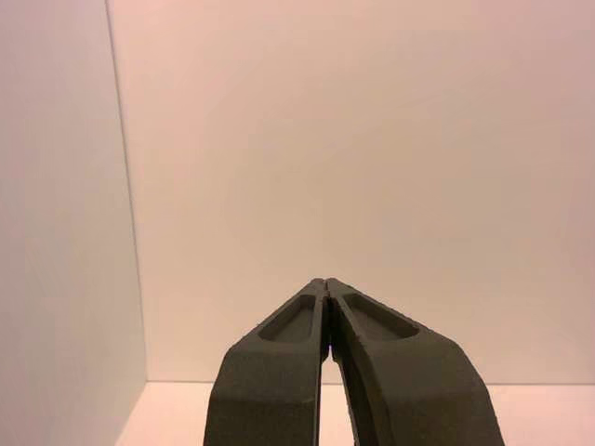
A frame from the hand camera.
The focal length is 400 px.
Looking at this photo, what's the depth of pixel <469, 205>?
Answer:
0.519 m.
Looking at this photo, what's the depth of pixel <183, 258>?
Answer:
0.555 m.
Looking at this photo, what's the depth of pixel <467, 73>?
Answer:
0.475 m.
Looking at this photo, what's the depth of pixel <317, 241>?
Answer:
0.541 m.
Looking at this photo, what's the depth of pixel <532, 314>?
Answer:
0.561 m.
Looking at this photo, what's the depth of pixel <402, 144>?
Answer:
0.500 m.
